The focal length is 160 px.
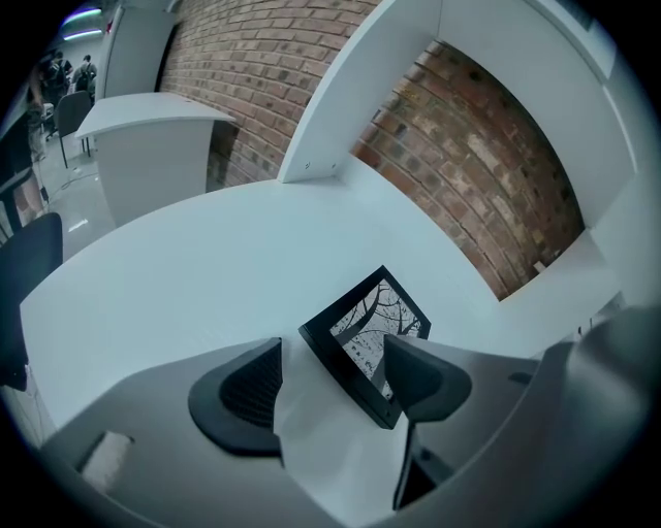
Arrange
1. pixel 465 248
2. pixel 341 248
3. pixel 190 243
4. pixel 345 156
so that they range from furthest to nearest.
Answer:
pixel 465 248, pixel 345 156, pixel 341 248, pixel 190 243

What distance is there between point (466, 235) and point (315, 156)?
19.98 inches

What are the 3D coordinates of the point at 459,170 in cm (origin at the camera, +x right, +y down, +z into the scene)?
(36.3, -26.3, 34.3)

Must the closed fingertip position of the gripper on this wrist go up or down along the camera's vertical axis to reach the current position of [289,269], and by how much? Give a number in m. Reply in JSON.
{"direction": "up", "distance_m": 0.045}

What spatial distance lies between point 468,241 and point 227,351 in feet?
2.060

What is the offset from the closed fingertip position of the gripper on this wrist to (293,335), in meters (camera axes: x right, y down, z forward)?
(-0.039, 0.005, 0.004)

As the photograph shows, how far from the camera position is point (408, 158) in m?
0.389

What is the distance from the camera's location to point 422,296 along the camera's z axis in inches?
10.03

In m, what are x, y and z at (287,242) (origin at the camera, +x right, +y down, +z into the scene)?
(-0.051, -0.021, 0.171)

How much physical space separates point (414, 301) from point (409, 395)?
197mm

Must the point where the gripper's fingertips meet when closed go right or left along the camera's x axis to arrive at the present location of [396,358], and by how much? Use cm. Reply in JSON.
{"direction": "right", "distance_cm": 2.5}

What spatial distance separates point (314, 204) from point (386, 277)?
166 mm

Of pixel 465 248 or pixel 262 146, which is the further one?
pixel 262 146

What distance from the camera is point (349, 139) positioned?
322 millimetres

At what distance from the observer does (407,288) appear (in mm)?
243

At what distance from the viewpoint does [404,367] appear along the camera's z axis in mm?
63

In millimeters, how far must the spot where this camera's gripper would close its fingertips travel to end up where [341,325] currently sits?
18

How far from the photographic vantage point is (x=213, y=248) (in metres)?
0.121

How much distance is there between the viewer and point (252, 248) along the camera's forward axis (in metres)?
0.143

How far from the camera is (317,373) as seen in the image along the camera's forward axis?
103 mm

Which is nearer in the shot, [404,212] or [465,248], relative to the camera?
[404,212]

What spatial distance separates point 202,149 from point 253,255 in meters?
0.768

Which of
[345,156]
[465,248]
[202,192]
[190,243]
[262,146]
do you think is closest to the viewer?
[190,243]

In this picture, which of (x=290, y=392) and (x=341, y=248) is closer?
(x=290, y=392)

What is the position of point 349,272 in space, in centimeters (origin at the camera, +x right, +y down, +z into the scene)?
(2.0, 1.4, 19.4)

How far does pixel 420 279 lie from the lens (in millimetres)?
292

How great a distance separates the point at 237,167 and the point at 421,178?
812 mm
